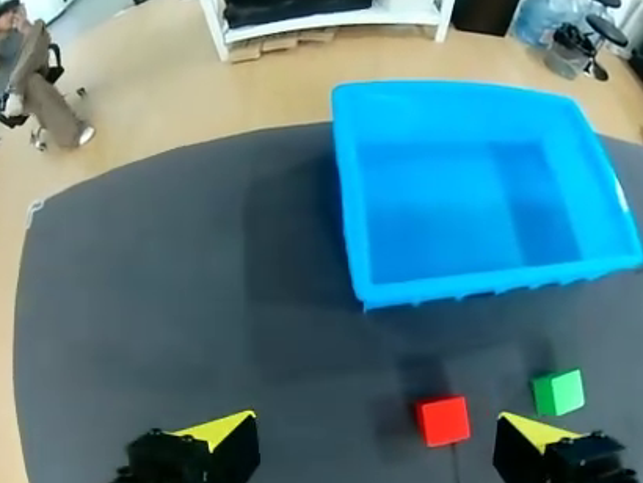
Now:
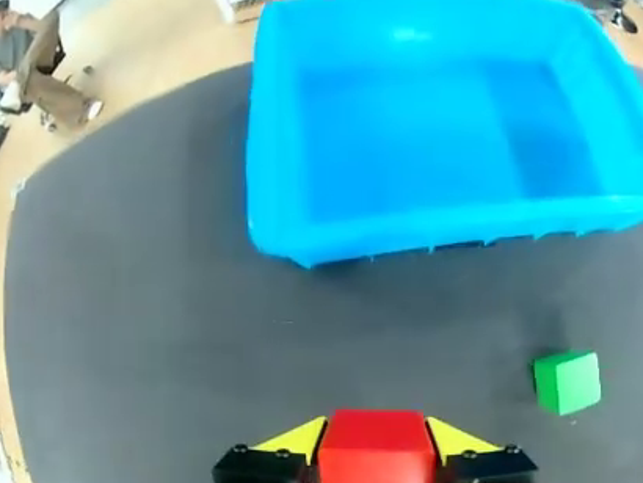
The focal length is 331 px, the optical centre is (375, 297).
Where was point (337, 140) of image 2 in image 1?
[384, 208]
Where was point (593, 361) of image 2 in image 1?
[577, 376]
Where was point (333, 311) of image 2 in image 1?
[385, 345]
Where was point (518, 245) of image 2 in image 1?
[519, 293]
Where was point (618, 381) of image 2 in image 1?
[597, 393]
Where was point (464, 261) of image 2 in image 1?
[481, 306]
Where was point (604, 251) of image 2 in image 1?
[581, 295]
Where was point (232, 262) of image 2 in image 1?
[297, 304]
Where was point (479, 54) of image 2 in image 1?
[489, 138]
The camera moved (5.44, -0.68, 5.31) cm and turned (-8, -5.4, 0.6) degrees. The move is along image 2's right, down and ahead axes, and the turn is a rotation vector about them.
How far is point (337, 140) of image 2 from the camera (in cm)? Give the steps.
In image 1: (384, 208)
Lens distortion: too large to triangulate
Estimated depth ≈ 19.5 cm
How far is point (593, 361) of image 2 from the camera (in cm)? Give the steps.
In image 1: (577, 376)
Lens distortion: too large to triangulate
Estimated depth ≈ 15.3 cm
